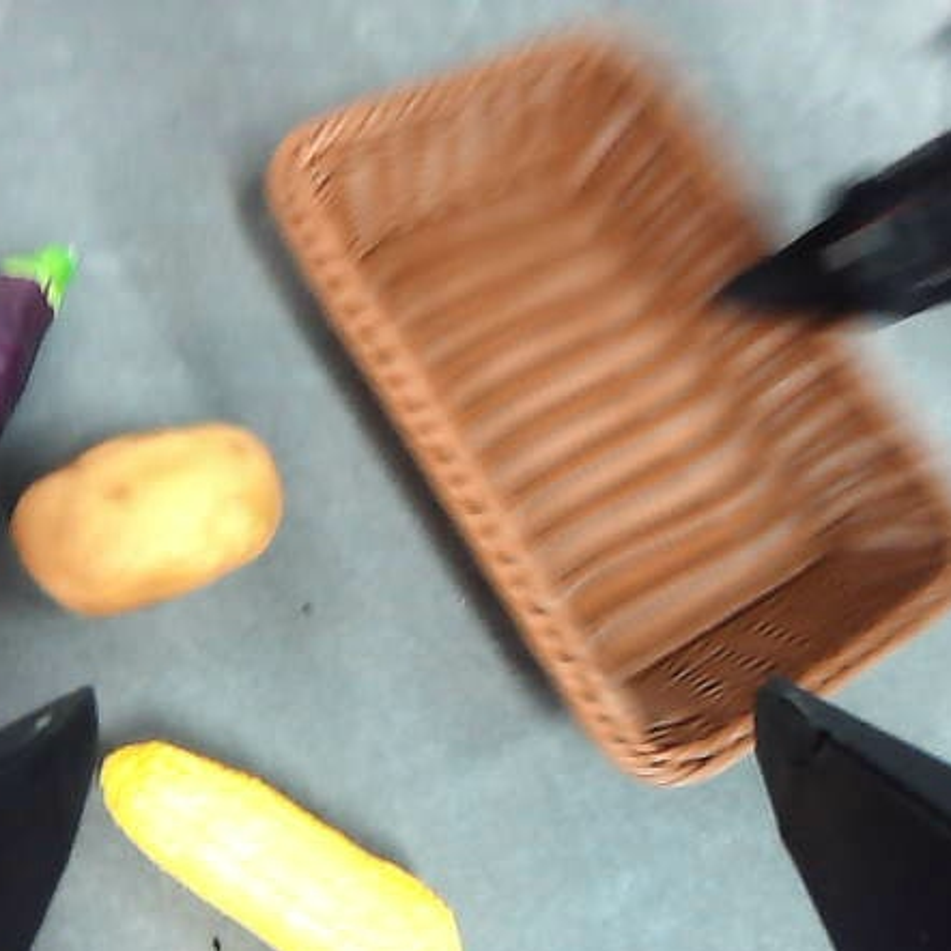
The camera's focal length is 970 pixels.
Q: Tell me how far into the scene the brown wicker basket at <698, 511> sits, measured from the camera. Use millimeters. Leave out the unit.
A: 459
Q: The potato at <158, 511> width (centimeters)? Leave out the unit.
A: 5.6
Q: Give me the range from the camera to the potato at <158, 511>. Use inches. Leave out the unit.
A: 12.6
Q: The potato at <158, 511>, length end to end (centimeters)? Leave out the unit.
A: 9.1
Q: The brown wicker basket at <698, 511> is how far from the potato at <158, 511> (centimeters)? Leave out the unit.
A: 25.6
